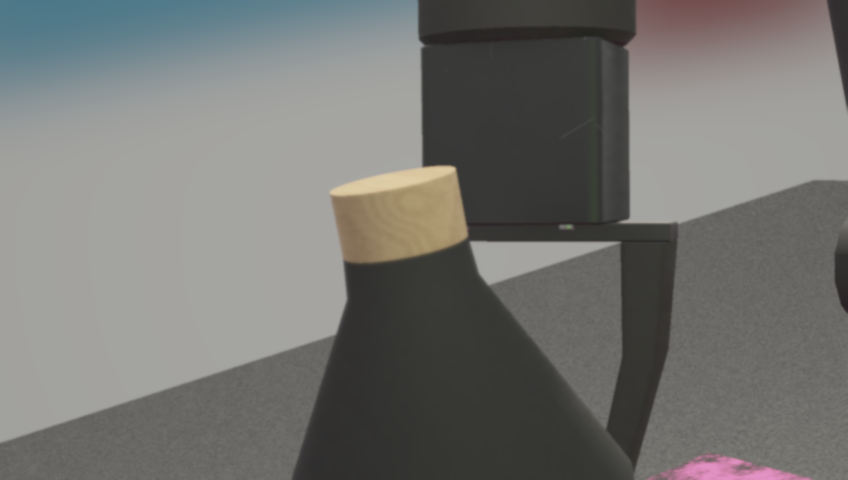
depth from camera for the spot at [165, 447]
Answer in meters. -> 4.13 m
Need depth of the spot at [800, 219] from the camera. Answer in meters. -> 5.60 m
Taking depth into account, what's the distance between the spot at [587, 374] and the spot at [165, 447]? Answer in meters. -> 1.26 m
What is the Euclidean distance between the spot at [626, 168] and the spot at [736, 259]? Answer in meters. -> 4.79 m
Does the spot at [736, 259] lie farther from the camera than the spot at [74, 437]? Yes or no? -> yes
